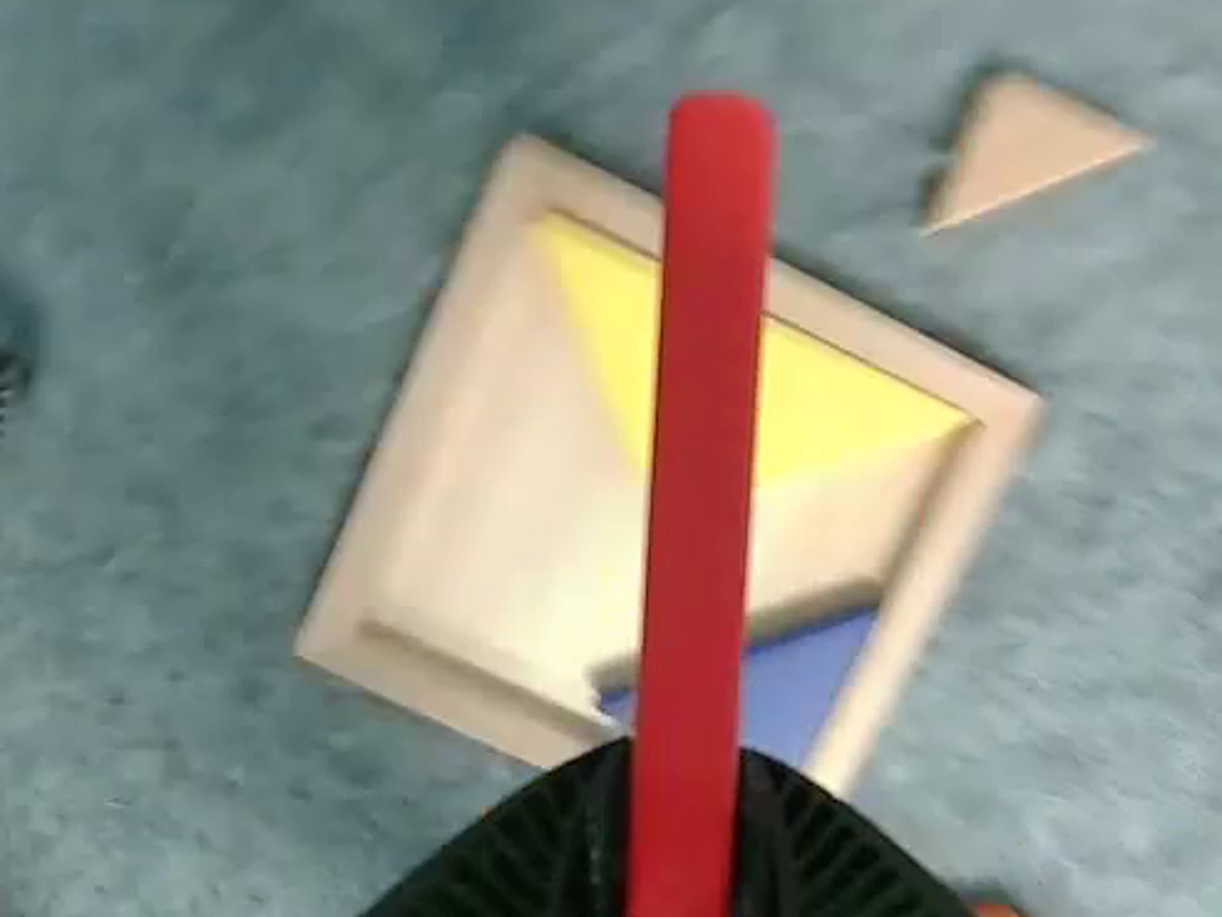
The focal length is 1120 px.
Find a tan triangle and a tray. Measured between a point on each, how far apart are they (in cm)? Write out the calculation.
Tan triangle: at (1029, 147), depth ~ 22.6 cm
Tray: at (423, 567), depth ~ 24.6 cm
Gap in the image plane ~ 15.3 cm
Depth gap = 24.6 - 22.6 = 2.0 cm
Straight-line distance = sqrt(gap in the image plane**2 + depth gap**2) = sqrt(15.3**2 + 2.0**2) = 15.4 cm
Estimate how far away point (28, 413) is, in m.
0.240
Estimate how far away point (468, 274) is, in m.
0.230
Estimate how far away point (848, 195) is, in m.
0.235
